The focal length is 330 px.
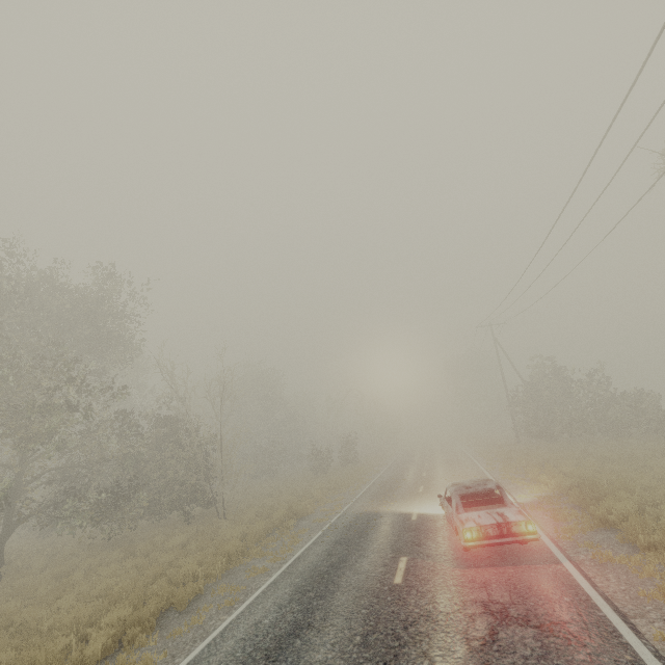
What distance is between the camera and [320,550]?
1068 centimetres

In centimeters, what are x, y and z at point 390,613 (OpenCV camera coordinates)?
(109, 529, 626)

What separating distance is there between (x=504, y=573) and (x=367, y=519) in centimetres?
694

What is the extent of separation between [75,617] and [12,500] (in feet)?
36.0

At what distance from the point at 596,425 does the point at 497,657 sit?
2590 centimetres

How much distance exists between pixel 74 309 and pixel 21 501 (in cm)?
956

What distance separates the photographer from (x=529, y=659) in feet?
15.3

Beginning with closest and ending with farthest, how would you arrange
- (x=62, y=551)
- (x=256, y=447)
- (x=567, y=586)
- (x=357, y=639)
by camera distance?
(x=357, y=639) → (x=567, y=586) → (x=62, y=551) → (x=256, y=447)

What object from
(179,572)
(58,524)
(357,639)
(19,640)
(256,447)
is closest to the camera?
(357,639)

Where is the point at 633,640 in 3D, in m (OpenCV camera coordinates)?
(4.34, 4.44, 4.80)

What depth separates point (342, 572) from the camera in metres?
8.56

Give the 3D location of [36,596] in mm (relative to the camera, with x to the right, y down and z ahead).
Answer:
(-9745, 8717, 10961)

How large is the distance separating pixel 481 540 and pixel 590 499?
687cm

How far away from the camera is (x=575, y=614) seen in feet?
18.1

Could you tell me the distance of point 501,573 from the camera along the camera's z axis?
7219 millimetres

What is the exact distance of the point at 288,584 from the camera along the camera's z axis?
27.9 feet

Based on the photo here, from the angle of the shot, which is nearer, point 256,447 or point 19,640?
point 19,640

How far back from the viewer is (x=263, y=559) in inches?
447

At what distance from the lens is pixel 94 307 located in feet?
56.1

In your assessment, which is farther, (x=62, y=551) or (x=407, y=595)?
(x=62, y=551)

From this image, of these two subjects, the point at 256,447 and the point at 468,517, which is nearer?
the point at 468,517

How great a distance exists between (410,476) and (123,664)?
1827 centimetres

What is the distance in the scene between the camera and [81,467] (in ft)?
57.1
